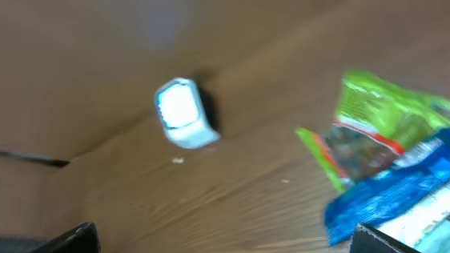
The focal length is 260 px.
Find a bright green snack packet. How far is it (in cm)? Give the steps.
Position in the image: (390, 115)
Endpoints: (366, 73), (403, 152)
Size in pixels = √((403 - 366)² + (152 - 73)²) = 87 px
True size ≈ 10.5 cm
Distance = focal length × true size / size in pixels = 260 × 10.5 / 87 = 31.4 cm
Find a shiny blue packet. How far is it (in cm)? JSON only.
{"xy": [384, 194], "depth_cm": 29.2}
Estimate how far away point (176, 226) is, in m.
0.545
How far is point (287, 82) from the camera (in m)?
0.473
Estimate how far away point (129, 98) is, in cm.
65.7
